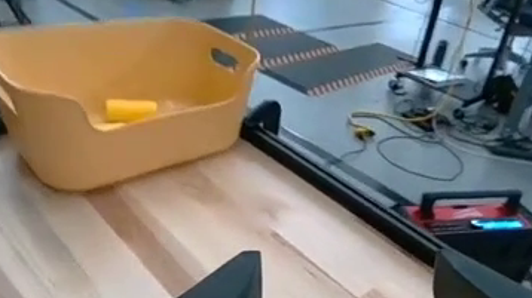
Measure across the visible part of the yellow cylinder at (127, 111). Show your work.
True size: about 6.2 cm
Edge pixels: (106, 111), (156, 111)
Apparent size = 156 - 106 = 50 px
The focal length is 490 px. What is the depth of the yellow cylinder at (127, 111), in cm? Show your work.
Depth = focal length * true size / apparent size = 490 * 6.2 / 50 = 60.8 cm
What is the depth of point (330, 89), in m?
3.382
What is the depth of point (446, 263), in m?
0.096
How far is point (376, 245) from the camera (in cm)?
50.8
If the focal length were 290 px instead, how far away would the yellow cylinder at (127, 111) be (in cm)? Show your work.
Depth = focal length * true size / apparent size = 290 * 6.2 / 50 = 36.0 cm
